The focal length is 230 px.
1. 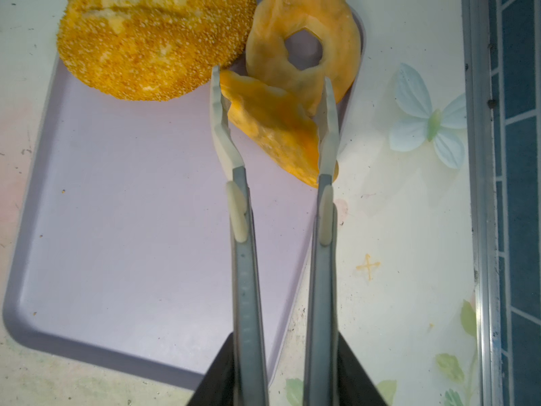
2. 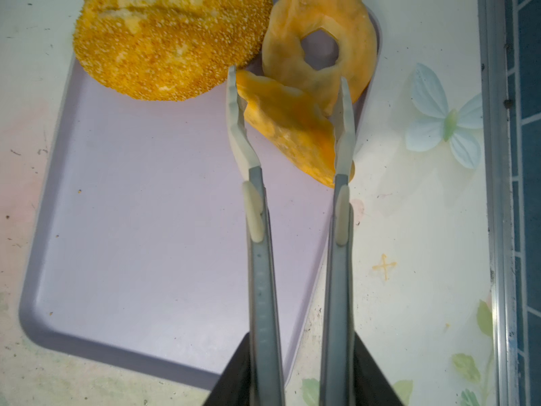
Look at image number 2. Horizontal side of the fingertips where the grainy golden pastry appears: left
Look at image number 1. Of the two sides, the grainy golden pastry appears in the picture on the left.
